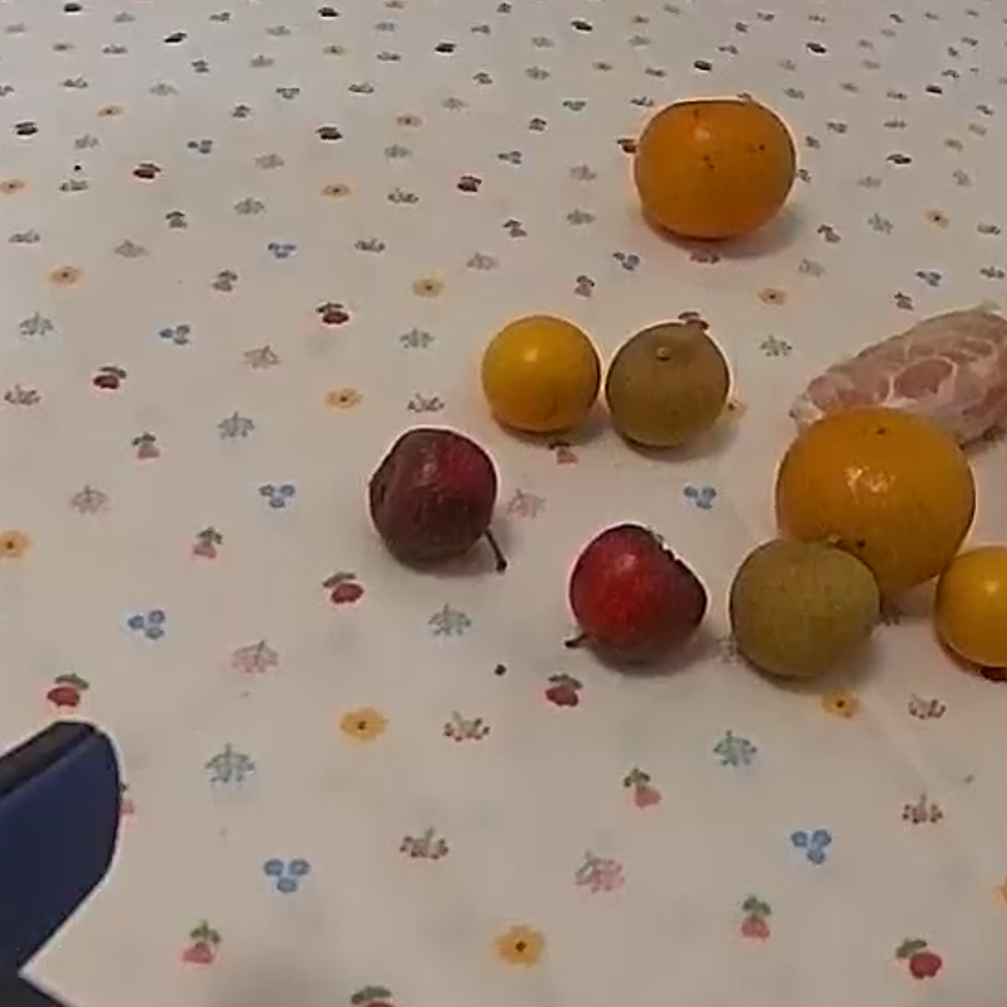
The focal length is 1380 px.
The width of the small brownish-green fruit seen at column 801, row 605 is 28 millimetres.
The true width of the large orange seen at column 709, row 163 is 43 millimetres.
Between the small brownish-green fruit seen at column 801, row 605 and the large orange seen at column 709, row 163, the greater distance from the camera belongs to the large orange.
